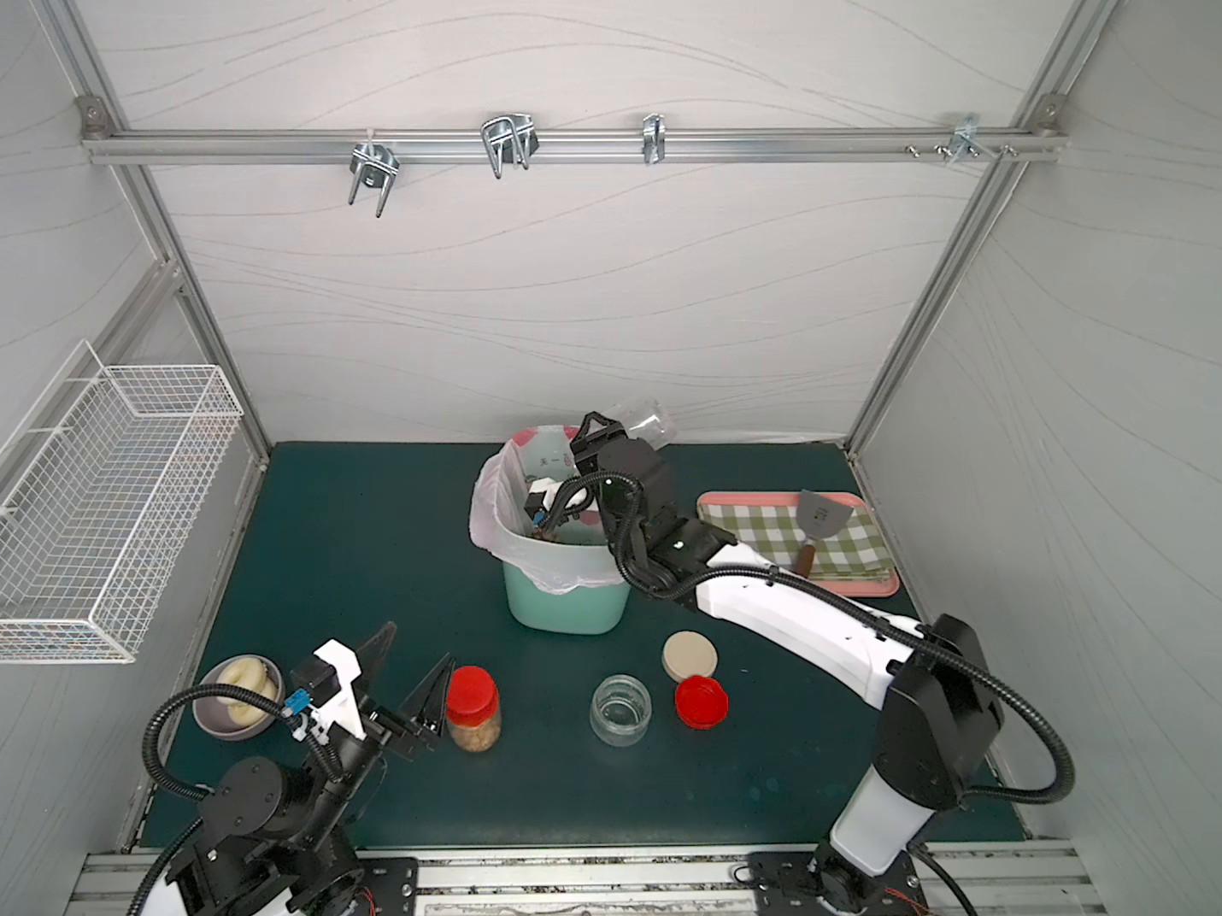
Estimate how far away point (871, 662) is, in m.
0.48
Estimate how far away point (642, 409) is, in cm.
75.3
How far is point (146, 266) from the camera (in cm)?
92.1
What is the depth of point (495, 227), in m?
0.94
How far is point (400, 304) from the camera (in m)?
1.05
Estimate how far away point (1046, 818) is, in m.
0.84
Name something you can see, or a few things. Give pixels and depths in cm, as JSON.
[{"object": "red lid peanut jar", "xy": [472, 708], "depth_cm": 77.3}, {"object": "glass peanut jar", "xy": [621, 706], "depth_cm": 90.4}, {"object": "beige jar lid", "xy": [688, 653], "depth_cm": 94.2}, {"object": "aluminium crossbar", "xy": [898, 145], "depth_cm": 81.3}, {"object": "white wire basket", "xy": [82, 535], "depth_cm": 70.2}, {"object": "mint green trash bin", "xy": [600, 607], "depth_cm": 93.3}]
